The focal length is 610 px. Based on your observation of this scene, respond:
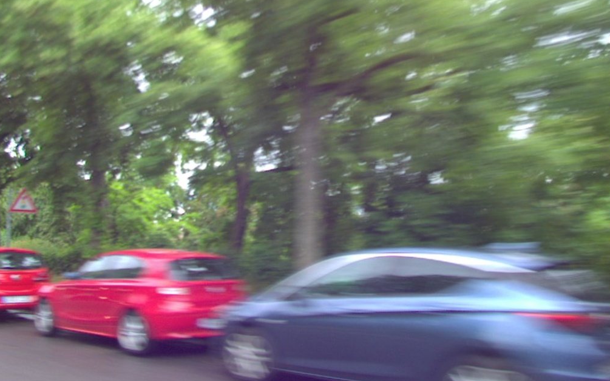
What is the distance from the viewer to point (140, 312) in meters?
7.72

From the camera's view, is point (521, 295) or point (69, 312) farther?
point (69, 312)

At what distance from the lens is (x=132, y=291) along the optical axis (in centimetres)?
793

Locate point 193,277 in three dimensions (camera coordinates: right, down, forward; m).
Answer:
(-1.60, 1.21, 8.49)

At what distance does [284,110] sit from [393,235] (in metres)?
5.55

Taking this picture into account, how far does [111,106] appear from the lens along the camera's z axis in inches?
573

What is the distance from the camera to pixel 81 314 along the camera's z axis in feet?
28.6

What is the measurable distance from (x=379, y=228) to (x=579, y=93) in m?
7.04

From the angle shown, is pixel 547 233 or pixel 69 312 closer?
pixel 69 312

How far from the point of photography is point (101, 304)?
27.4 ft

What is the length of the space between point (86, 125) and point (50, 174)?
174 cm

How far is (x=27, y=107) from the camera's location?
35.3ft

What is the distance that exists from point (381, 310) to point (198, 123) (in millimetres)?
7076

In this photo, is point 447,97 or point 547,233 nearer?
point 447,97

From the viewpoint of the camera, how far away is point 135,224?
1013 inches

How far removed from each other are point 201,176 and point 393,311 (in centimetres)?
1506

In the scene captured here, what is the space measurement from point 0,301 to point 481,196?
929cm

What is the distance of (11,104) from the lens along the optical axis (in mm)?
10721

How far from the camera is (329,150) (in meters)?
16.8

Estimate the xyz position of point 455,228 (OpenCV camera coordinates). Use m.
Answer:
(3.23, 0.81, 13.36)

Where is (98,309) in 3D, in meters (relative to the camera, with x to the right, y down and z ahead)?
(-2.96, 1.65, 8.38)

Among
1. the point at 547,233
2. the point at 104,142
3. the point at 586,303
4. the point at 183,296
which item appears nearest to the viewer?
the point at 586,303

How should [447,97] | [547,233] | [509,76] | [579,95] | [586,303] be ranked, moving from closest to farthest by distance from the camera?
1. [586,303]
2. [509,76]
3. [579,95]
4. [447,97]
5. [547,233]
